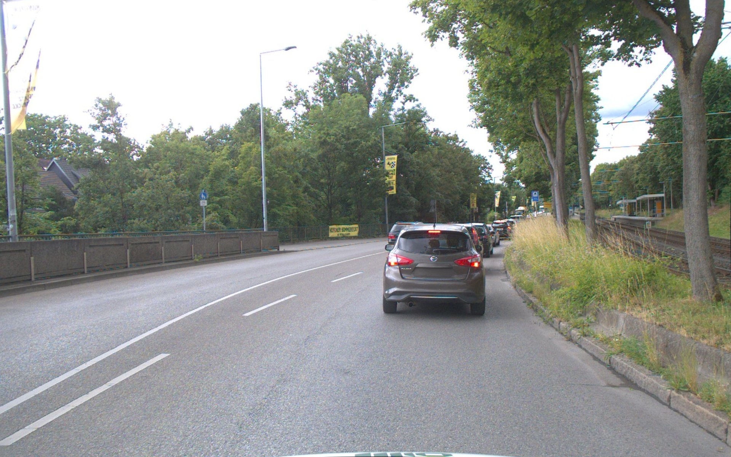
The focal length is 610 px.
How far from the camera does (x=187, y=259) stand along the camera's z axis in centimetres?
2214

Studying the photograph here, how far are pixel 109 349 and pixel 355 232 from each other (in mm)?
46147

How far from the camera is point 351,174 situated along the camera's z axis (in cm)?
5917

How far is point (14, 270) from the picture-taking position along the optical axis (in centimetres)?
1363

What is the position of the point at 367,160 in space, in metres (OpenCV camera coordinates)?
(-0.38, -5.63, 56.17)

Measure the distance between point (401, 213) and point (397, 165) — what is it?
5163mm

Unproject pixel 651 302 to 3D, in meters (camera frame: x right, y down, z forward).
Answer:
(3.79, 1.00, 8.33)

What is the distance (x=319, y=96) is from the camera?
73.0 m

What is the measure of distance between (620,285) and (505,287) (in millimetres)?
6152

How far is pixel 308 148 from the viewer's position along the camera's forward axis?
6428 centimetres

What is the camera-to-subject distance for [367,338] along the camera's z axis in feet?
27.4

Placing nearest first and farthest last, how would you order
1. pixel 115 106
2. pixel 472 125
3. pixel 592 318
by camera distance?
pixel 592 318, pixel 115 106, pixel 472 125

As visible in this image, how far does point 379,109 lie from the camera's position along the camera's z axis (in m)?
65.8

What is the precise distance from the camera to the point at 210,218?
1489 inches

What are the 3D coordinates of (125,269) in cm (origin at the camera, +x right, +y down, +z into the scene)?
(-728, 125, 1822)

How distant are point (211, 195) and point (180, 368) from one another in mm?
35263

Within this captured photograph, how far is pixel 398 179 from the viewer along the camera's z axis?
217 ft

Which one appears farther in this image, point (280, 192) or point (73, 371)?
point (280, 192)

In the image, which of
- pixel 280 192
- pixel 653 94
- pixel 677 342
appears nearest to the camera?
pixel 677 342

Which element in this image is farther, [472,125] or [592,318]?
[472,125]

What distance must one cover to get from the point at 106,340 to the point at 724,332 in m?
7.22

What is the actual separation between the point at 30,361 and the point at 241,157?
3739 cm

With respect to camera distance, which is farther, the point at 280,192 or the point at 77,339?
the point at 280,192
